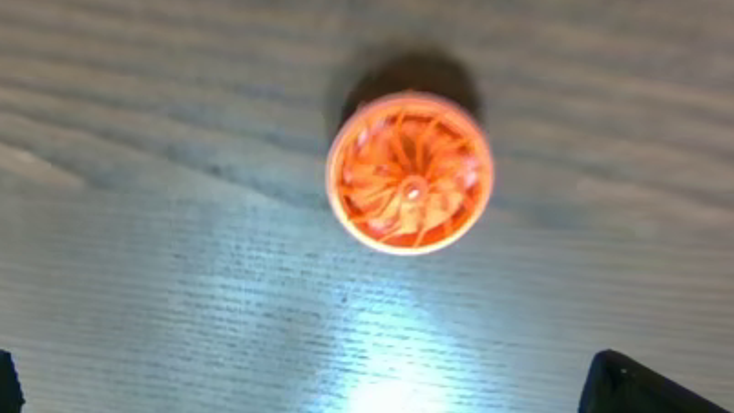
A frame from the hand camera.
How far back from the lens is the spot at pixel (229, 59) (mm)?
199 mm.
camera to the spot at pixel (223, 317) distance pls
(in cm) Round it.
23 cm.
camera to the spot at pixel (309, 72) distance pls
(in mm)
201 mm.
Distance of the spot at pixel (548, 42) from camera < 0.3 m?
Yep.
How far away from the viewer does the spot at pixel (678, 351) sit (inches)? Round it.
9 in.
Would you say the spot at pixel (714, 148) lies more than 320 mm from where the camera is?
Nope.
